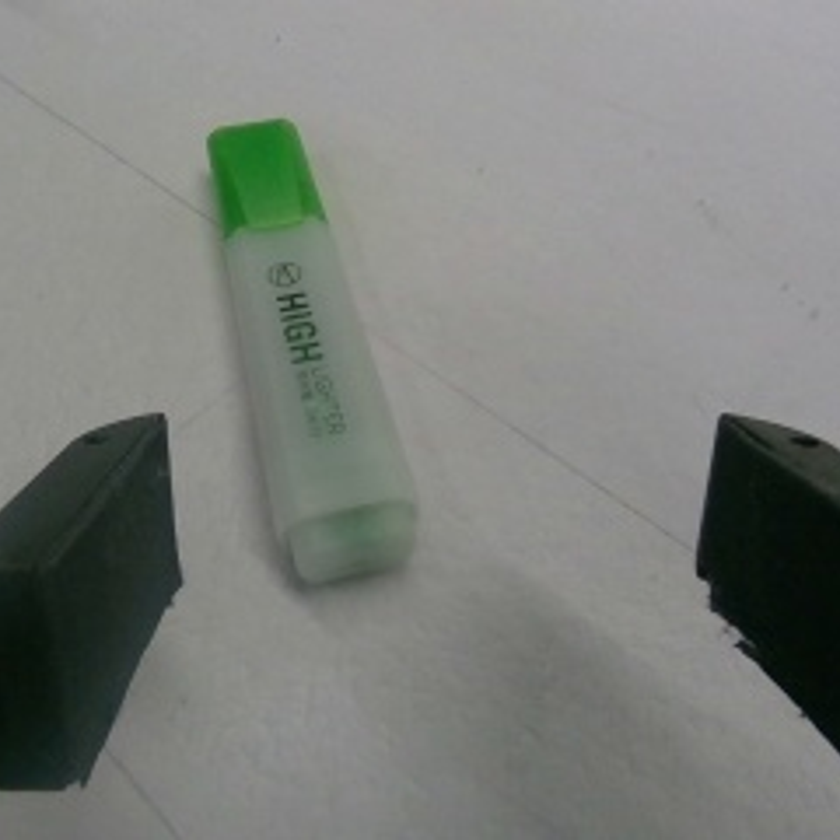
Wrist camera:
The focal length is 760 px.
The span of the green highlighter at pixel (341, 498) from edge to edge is 0.9 inches.
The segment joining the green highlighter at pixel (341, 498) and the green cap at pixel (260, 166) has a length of 3.6 inches.
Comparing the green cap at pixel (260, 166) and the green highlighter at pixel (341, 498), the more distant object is the green cap.
